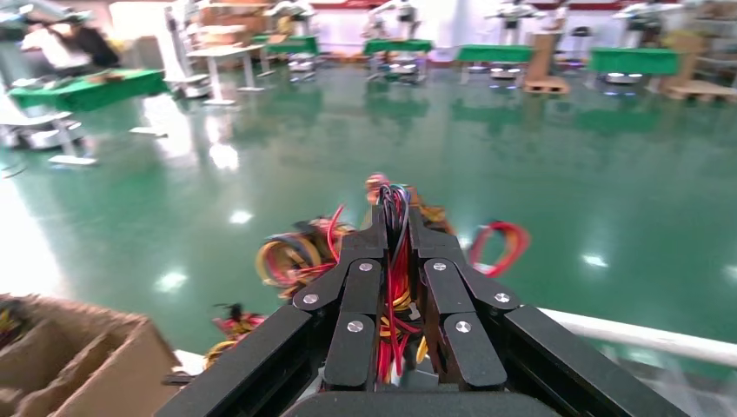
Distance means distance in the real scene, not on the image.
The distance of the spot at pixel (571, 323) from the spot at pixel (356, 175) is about 276 cm.
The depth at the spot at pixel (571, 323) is 52 cm.
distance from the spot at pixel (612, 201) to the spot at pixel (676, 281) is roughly 95 cm
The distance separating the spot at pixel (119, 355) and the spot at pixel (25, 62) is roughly 442 cm.
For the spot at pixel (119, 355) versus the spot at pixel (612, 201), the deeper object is the spot at pixel (612, 201).
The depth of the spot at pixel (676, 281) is 213 cm.
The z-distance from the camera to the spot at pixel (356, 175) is 321 cm.
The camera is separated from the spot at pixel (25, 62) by 344 cm.
